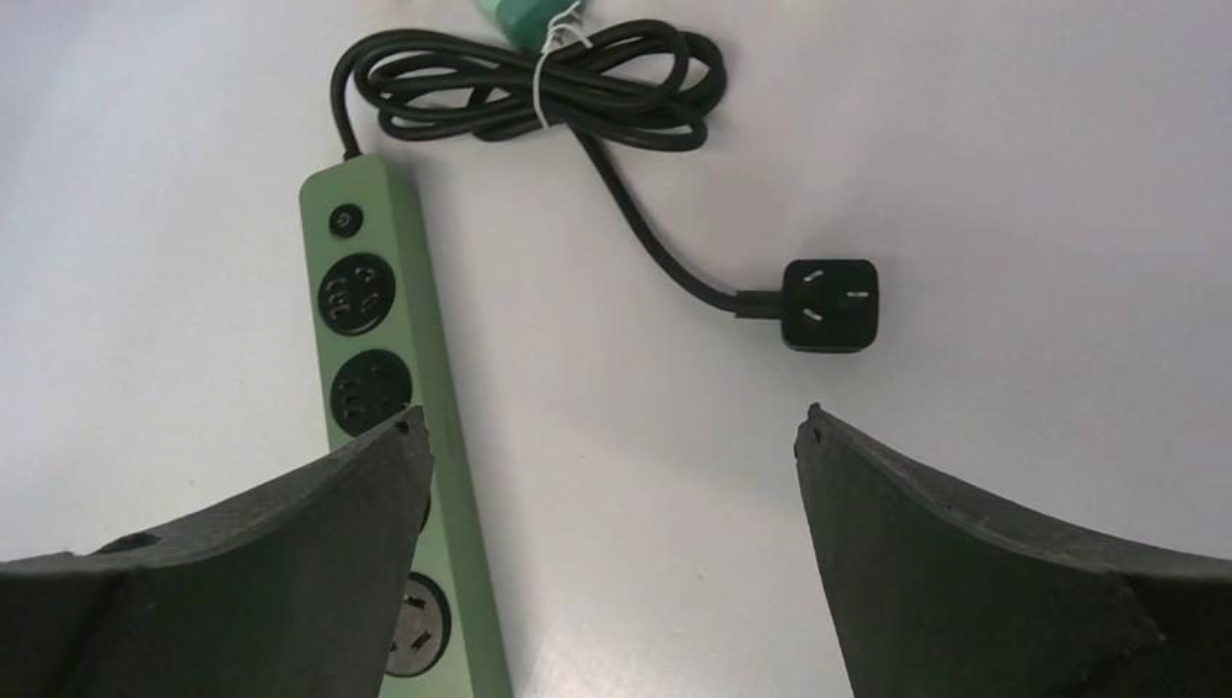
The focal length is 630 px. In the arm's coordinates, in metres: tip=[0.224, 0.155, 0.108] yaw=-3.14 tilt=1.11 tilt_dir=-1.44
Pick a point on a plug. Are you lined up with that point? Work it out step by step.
Plug: at (827, 297)
Spot straight below the gripper: (678, 444)
Error right in the image: about 0.058 m
Error up in the image: about 0.052 m
Image right, in the arm's axes = (cos(yaw), sin(yaw)) = (cos(-3.14), sin(-3.14)) = (-1.000, -0.002)
Image up, in the arm's axes = (-sin(yaw), cos(yaw)) = (0.002, -1.000)
Move = error right * image right + error up * image up = 0.058 * (-1.000, -0.002) + 0.052 * (0.002, -1.000) = (-0.058, -0.052) m
New position = tip + move = (0.224, 0.155) + (-0.058, -0.052) = (0.166, 0.103) m
Distance to move = sqrt((-0.058)^2 + (-0.052)^2) = 0.078 m
Lined up (within 0.02 m)? 0.078 >= 0.02, so no
